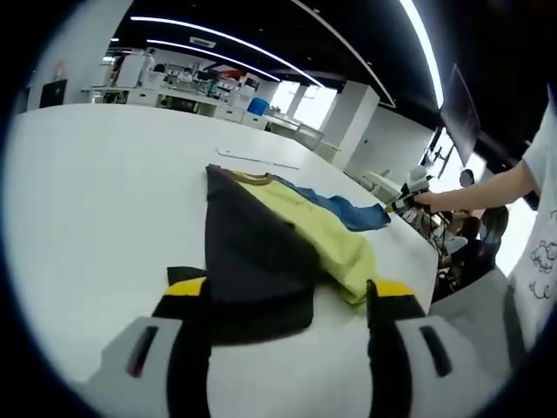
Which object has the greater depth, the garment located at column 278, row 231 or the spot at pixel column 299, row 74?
That would be the spot at pixel column 299, row 74.

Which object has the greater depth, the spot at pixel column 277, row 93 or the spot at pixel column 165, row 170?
That would be the spot at pixel column 277, row 93.

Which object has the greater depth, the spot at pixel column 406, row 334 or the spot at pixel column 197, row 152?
That would be the spot at pixel column 197, row 152.

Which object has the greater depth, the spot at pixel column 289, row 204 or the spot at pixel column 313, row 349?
That would be the spot at pixel column 289, row 204.

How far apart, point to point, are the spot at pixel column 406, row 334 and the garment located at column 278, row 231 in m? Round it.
Estimated: 0.18 m.

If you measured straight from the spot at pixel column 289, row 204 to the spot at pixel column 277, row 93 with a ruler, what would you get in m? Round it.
Best guess: 7.32 m.

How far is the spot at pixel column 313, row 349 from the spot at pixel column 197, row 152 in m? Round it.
About 0.46 m.

